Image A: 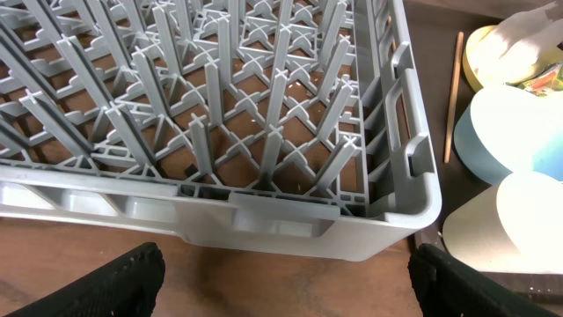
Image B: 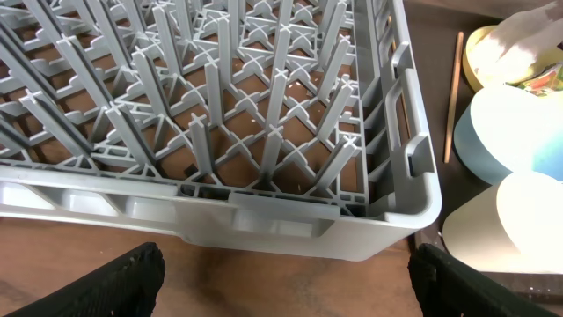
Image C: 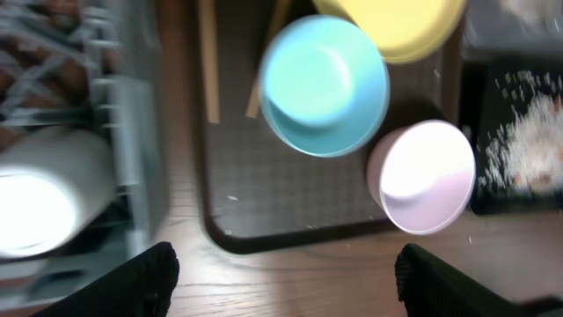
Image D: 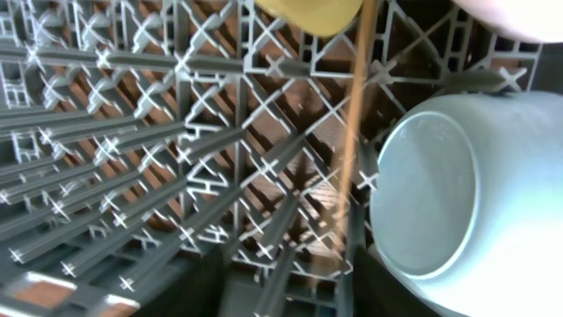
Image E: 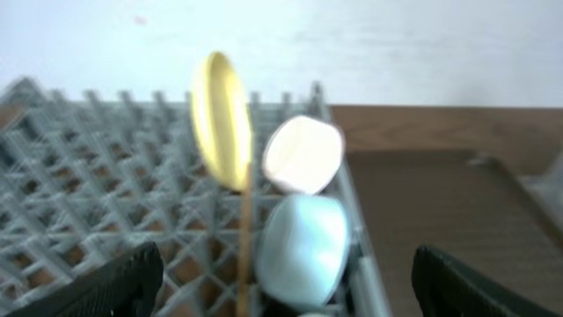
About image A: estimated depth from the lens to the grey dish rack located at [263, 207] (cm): 16.4
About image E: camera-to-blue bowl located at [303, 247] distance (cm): 24.7
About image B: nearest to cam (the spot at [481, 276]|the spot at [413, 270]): spot at [481, 276]
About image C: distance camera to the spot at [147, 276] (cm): 8.3
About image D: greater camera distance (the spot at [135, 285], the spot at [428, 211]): spot at [135, 285]
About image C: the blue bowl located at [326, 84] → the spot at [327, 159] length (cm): 8.0
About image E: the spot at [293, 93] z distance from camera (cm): 59.7
